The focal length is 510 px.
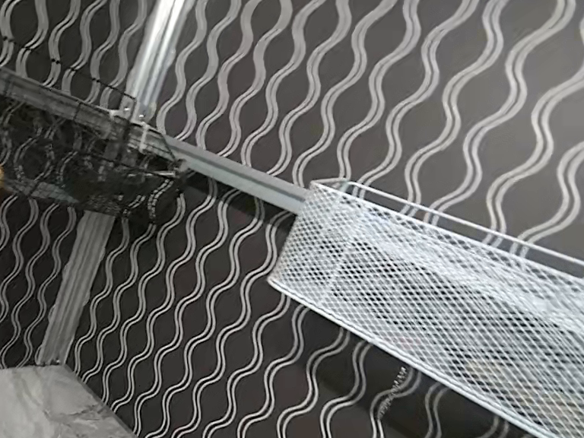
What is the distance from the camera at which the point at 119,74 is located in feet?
2.589

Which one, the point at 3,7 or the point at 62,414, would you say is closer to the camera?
the point at 3,7

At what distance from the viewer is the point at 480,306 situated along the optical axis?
0.524 meters

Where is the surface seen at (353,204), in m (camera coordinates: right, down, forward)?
(0.052, -0.012, 0.561)

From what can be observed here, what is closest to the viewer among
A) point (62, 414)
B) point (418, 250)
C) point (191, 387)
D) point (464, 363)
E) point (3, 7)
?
point (464, 363)

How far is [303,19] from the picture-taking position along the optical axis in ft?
2.438

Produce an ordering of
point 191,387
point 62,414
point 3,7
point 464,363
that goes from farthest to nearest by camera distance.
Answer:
point 191,387
point 62,414
point 3,7
point 464,363

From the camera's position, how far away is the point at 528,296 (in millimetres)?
547

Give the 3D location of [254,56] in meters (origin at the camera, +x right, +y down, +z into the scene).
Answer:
(-0.059, -0.211, 0.766)

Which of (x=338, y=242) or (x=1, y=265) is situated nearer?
(x=338, y=242)

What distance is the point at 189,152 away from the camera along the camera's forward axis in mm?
750

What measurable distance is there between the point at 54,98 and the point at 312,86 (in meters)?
0.342

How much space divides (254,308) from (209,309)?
0.233ft

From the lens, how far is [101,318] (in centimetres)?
82.3

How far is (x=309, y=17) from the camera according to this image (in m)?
0.742

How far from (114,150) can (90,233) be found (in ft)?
0.462

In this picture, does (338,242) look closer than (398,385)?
Yes

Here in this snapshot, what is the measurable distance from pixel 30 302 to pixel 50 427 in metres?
0.238

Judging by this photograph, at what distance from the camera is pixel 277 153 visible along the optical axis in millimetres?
732

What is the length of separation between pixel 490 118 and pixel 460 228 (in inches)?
4.24

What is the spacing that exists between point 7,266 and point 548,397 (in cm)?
66.1

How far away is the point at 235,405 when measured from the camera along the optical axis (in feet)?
2.294

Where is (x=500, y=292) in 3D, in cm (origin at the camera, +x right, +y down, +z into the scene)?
(16.9, 6.4, 54.2)
